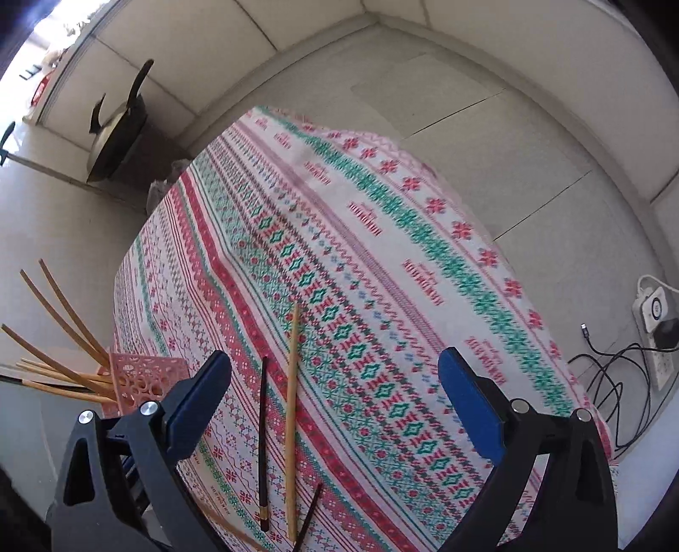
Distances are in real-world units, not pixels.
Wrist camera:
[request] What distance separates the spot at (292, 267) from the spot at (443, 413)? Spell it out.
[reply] Seven inches.
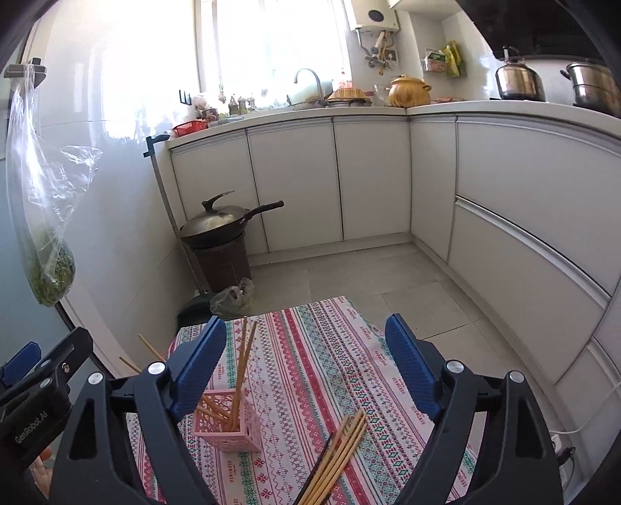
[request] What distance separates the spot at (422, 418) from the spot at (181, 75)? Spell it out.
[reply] Seventy-two inches.
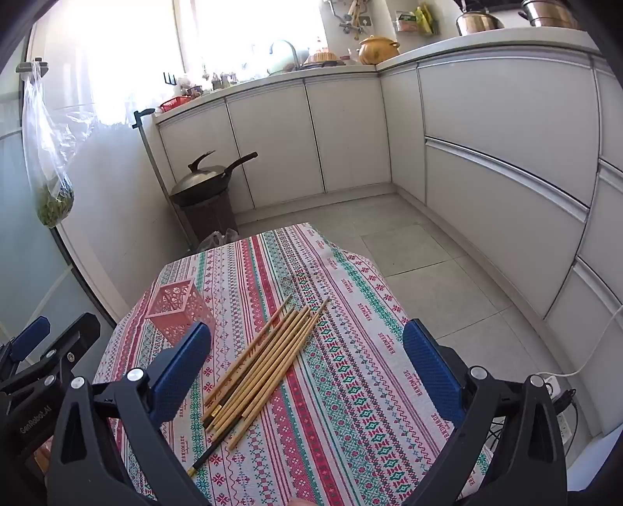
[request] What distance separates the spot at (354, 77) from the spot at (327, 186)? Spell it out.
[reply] Twenty-five inches.
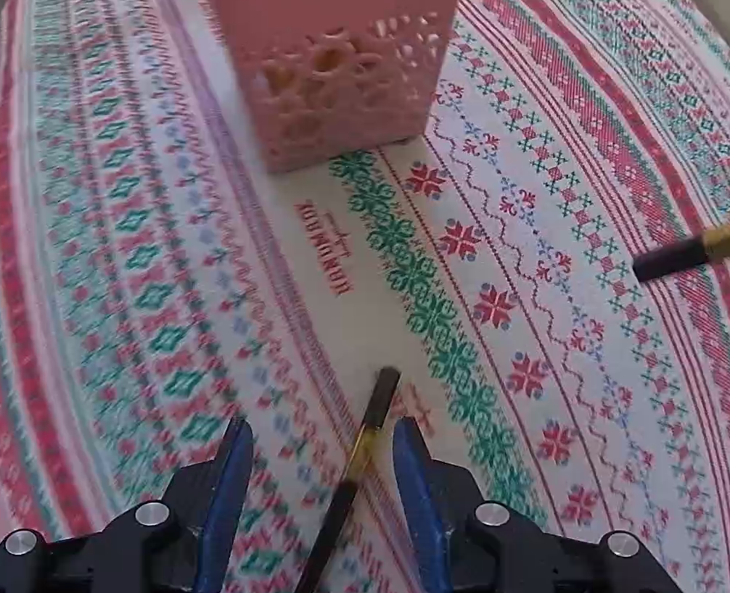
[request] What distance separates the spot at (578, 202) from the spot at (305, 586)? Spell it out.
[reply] Eight inches.
